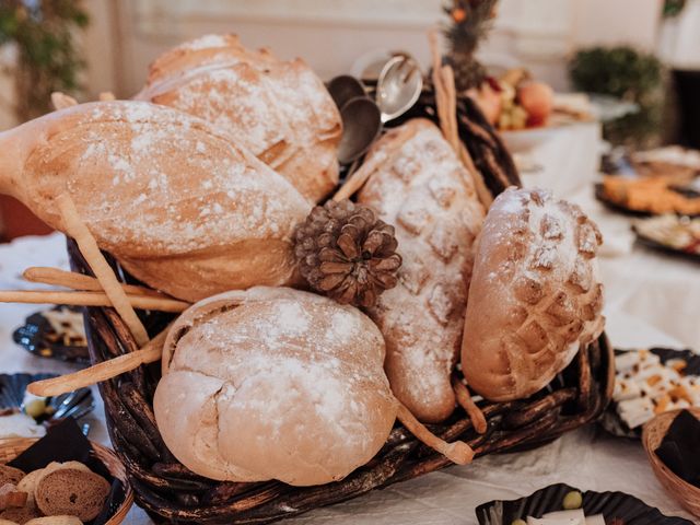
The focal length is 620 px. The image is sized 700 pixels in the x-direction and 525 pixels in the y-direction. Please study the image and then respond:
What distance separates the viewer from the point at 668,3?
4980mm

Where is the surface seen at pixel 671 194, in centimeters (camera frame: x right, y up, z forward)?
(88, 19, 169)

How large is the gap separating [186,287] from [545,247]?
1.27 feet

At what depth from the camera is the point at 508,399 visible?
0.65 m

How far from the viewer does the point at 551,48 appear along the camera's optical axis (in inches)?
190

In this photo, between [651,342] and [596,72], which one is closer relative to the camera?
[651,342]

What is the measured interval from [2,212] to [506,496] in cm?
291

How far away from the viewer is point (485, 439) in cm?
63

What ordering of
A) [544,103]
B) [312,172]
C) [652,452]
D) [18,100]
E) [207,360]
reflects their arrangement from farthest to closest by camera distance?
[18,100] > [544,103] > [312,172] > [652,452] > [207,360]

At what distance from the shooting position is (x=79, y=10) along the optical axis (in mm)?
3705

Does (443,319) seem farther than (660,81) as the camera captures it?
No

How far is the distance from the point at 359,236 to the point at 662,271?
0.98 m

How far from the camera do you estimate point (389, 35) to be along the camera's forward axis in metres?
4.60

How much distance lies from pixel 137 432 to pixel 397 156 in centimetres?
47

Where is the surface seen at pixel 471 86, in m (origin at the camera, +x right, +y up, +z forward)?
(0.28, 0.40, 1.43)

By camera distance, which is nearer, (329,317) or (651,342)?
(329,317)

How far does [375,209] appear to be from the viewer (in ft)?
2.55

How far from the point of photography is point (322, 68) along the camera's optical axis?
4.62m

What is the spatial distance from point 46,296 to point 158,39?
4329 mm

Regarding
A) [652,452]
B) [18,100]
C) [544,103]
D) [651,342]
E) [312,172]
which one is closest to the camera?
[652,452]

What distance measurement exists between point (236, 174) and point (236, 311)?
0.16m

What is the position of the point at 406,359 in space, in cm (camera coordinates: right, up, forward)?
(6, -10, 66)

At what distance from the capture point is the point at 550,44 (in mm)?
4805
